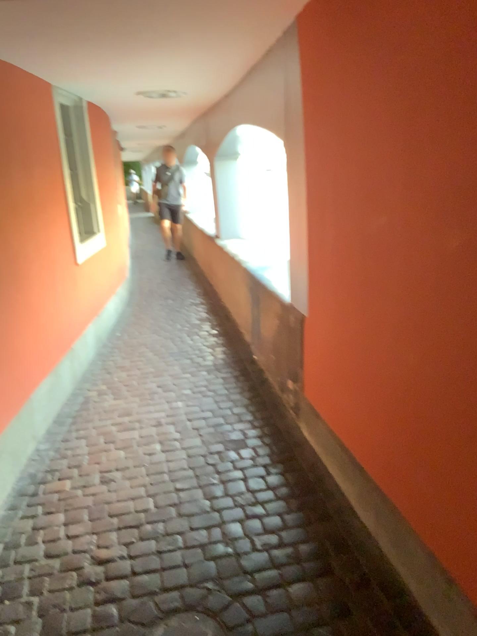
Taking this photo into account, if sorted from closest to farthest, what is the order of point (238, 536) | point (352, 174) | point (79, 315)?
point (352, 174), point (238, 536), point (79, 315)

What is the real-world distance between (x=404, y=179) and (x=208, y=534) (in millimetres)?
1496

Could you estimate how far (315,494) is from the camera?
2.30 metres

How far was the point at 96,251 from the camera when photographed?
4570mm

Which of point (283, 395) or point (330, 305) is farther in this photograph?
point (283, 395)

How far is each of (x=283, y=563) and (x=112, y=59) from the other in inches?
101

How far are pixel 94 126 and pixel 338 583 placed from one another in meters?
4.23

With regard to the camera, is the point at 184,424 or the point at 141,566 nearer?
the point at 141,566

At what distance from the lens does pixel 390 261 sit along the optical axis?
1.70m

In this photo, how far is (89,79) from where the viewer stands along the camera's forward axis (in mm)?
3451

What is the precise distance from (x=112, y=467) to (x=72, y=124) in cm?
256

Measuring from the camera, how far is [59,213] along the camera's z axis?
140 inches

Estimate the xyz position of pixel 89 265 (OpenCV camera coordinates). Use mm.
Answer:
(-1199, -402, 4262)

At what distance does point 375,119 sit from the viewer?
168 cm

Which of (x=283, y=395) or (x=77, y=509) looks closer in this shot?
(x=77, y=509)

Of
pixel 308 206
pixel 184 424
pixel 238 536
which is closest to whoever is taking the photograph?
pixel 238 536

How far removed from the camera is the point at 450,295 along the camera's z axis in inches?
54.5

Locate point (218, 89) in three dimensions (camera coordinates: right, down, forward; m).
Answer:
(-0.16, -1.73, 4.07)

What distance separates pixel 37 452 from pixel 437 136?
2.35 m

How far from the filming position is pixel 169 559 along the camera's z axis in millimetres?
1982

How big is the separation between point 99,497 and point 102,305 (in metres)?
2.59

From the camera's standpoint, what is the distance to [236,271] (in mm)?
4703

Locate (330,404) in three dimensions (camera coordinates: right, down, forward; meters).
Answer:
(0.41, 0.40, 2.41)
